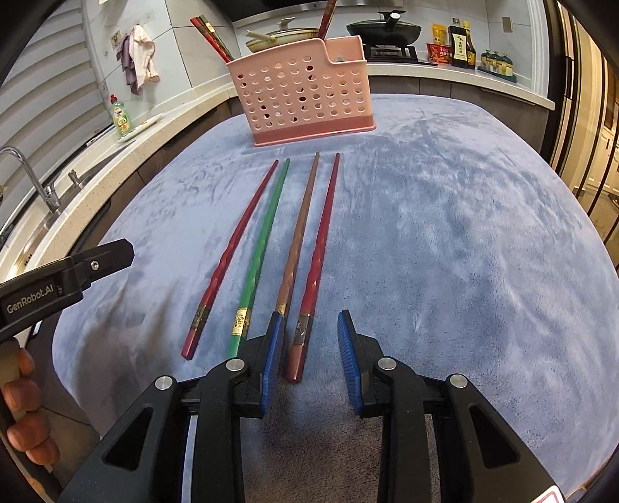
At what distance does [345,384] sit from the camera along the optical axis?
109 mm

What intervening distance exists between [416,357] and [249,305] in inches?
4.07

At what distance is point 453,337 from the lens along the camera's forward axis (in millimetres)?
110

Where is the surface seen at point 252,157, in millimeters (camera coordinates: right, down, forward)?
(-81, -142, 303)

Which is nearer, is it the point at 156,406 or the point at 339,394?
the point at 156,406

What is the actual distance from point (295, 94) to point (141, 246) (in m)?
0.272

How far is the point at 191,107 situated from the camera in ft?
1.717

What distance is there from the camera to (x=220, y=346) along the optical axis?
13.6cm

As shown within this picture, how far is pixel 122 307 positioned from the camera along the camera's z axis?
0.574 feet

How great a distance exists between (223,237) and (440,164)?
230 millimetres

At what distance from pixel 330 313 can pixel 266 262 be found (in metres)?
0.063

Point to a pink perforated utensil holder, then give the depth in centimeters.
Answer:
(306,92), 25.9 centimeters

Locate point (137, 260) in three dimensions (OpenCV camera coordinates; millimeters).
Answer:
(-191, 1, 214)

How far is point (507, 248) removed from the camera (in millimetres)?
133

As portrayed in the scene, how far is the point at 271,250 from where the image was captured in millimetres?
179

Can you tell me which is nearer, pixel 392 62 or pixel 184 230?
pixel 184 230

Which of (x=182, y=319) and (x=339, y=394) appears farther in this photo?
(x=182, y=319)

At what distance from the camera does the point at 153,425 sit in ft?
0.147
